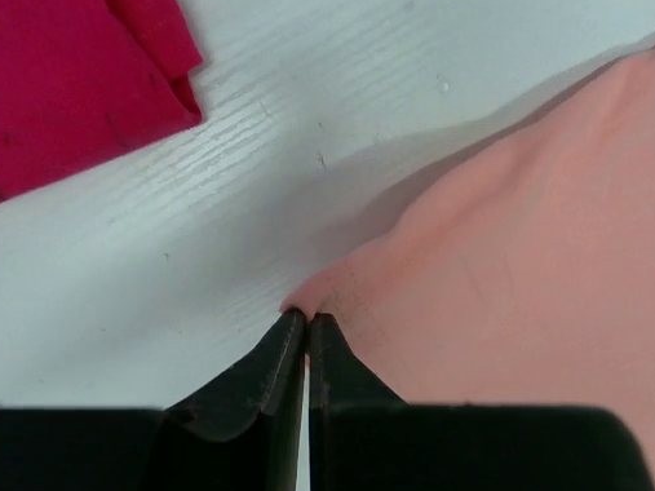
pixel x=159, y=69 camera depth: 15.4 centimetres
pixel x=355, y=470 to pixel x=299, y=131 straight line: 16.0 centimetres
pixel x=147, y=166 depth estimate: 18.4 centimetres
